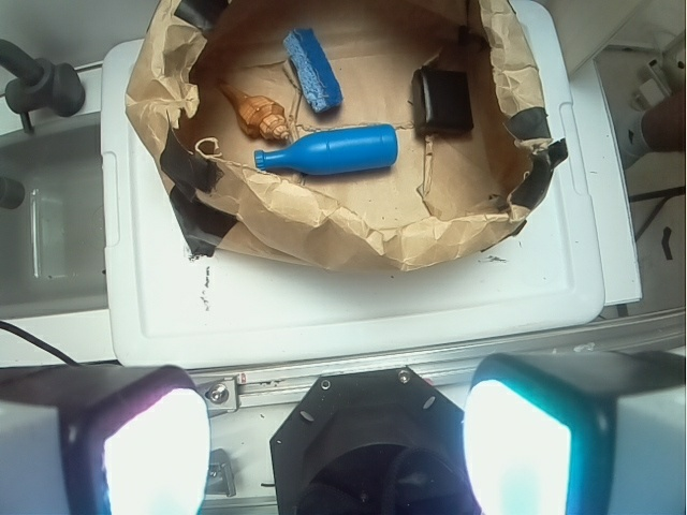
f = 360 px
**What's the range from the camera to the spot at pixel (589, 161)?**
Around 12 inches.

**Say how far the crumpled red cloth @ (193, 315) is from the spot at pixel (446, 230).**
No crumpled red cloth visible.

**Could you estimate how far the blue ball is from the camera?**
No blue ball in view.

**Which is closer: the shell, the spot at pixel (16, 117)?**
The shell.

